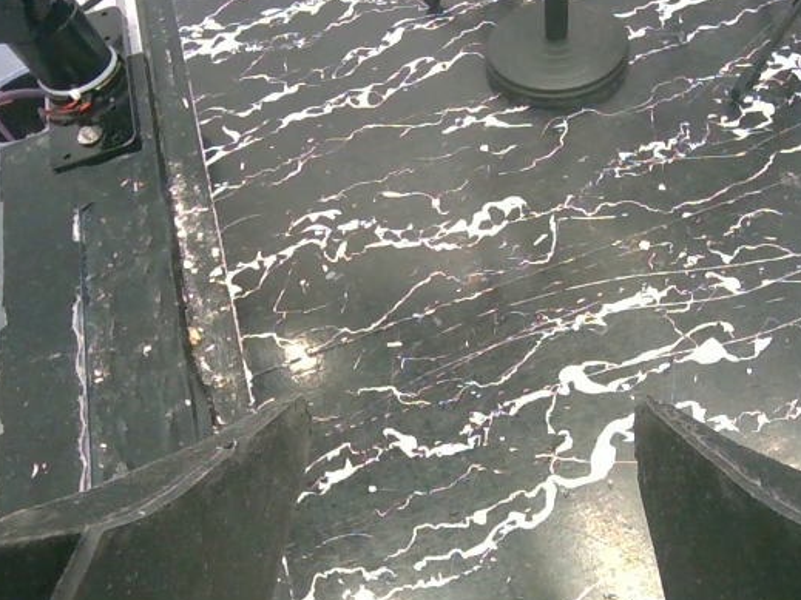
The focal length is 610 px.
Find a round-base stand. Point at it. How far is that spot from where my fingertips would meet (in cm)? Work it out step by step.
Where the fingertips would meet: at (468, 412), depth ≈ 14.9 cm
Round-base stand: at (574, 71), depth ≈ 44.0 cm
Ahead = object depth - fingertip depth = 44.0 - 14.9 = 29.1 cm
Right of the fingertips ≈ 7.5 cm
Down from the fingertips ≈ -20.9 cm
Distance = √(ahead² + right² + down²) = √(29.1² + 7.5² + (-20.9)²) = 36.6 cm
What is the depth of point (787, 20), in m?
0.400
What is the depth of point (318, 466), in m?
0.332
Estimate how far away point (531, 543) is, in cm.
30.1
